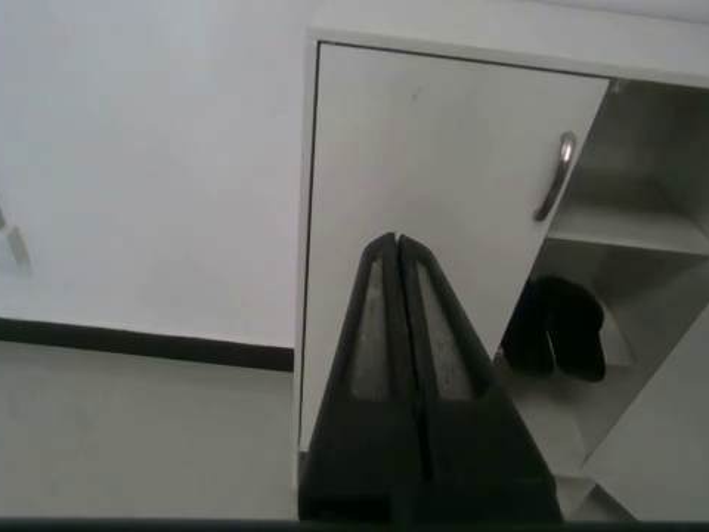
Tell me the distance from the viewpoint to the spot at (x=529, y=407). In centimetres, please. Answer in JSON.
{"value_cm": 86.7}
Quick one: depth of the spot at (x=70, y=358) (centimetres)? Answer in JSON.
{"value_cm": 100.1}
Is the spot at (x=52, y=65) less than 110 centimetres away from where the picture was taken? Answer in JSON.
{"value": true}
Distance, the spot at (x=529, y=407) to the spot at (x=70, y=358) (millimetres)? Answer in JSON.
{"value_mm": 919}
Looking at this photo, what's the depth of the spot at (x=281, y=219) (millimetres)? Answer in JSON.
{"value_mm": 808}
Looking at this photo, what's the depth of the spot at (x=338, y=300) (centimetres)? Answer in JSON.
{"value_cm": 54.2}
